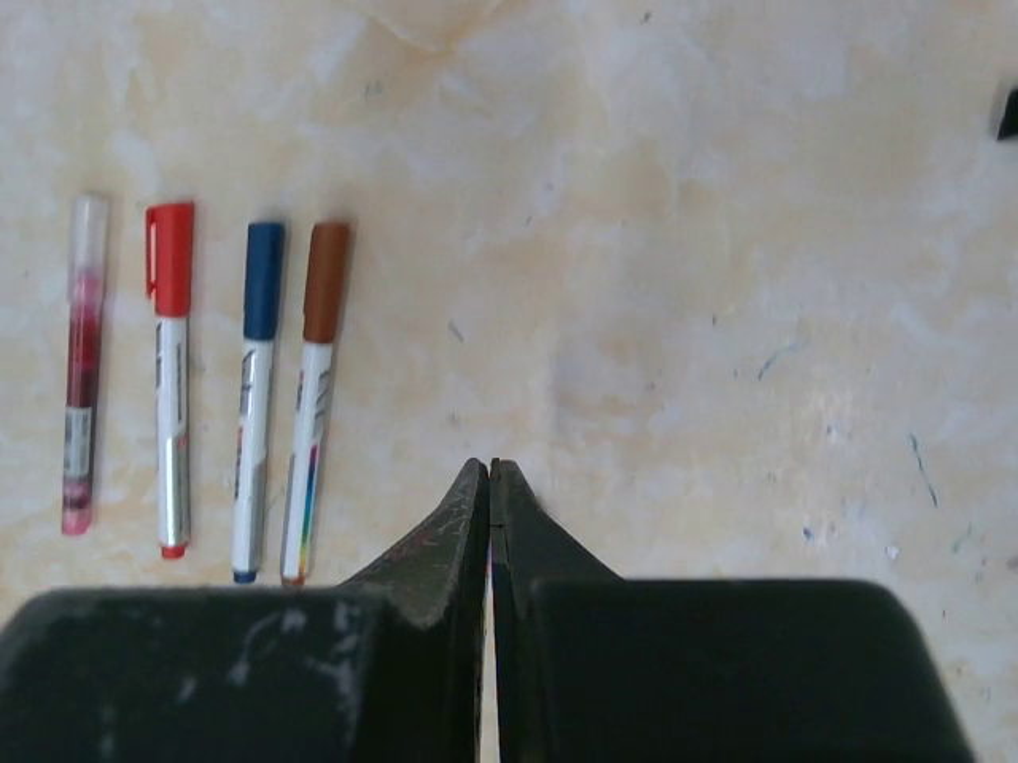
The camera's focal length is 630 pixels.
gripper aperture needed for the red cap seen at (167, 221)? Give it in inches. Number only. 0.6
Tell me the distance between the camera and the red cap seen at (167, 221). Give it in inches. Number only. 8.5
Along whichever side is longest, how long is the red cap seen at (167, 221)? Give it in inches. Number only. 1.6
